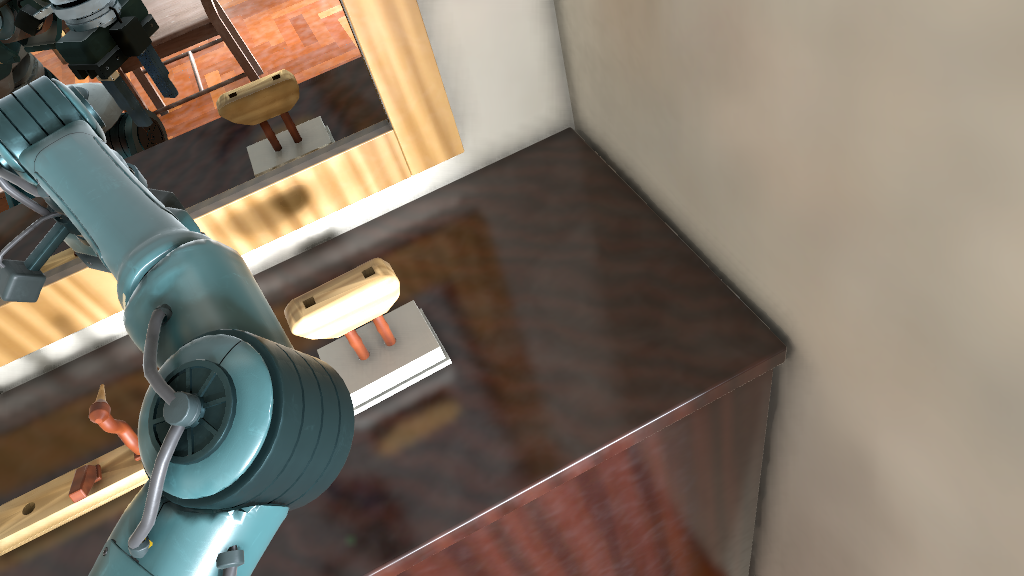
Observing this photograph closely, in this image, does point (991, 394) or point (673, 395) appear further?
point (673, 395)

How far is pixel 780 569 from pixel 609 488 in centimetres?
48.4

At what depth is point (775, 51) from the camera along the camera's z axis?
0.54 meters

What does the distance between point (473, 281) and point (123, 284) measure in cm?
49.4

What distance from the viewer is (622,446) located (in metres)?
0.70

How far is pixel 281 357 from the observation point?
35.5 cm

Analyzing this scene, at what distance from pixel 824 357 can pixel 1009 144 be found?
0.32m

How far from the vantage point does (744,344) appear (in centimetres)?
73.2

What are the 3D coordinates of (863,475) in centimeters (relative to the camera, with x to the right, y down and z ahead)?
(34.7, 18.5, 71.4)

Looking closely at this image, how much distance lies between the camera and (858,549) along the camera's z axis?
2.637ft

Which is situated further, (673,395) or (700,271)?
(700,271)

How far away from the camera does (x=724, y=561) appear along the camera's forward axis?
43.90 inches

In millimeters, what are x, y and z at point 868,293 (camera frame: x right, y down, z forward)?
(280, 4, 569)

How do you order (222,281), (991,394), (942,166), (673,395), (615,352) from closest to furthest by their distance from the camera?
(222,281) → (942,166) → (991,394) → (673,395) → (615,352)

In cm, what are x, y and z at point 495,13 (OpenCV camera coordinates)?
(-2.0, -32.7, 86.4)

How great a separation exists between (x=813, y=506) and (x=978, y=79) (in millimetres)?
614

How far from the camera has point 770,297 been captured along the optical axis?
2.369ft

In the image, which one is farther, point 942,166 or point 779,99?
point 779,99

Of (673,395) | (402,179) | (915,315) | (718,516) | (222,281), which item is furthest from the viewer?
(718,516)

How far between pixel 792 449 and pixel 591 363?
0.927 ft

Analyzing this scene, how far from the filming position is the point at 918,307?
0.52 meters

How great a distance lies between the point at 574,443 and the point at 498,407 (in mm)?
90

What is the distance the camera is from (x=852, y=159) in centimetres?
51.4
